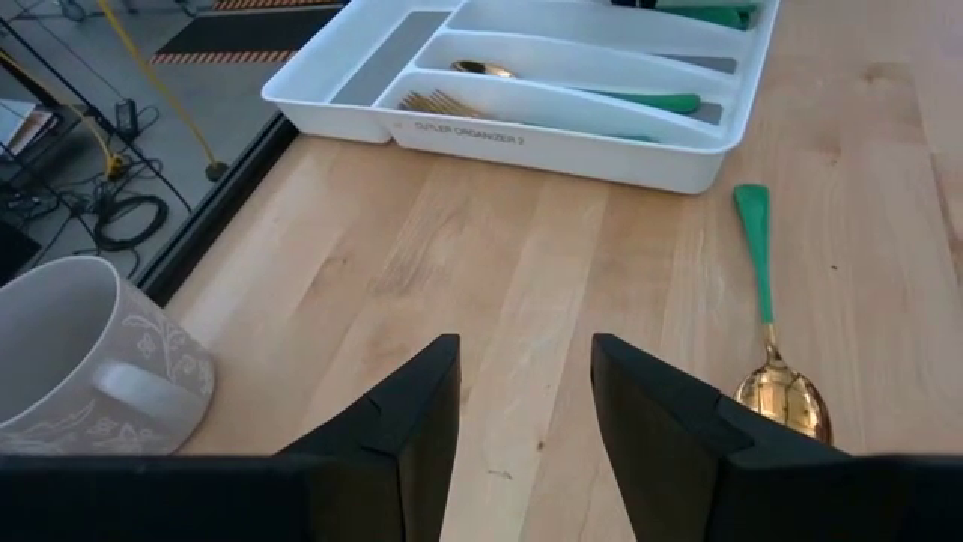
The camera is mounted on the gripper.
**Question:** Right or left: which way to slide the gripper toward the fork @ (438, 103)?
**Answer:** left

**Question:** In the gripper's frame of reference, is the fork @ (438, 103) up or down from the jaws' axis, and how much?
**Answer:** up 0.052 m

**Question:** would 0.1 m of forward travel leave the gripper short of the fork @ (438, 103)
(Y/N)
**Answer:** Y

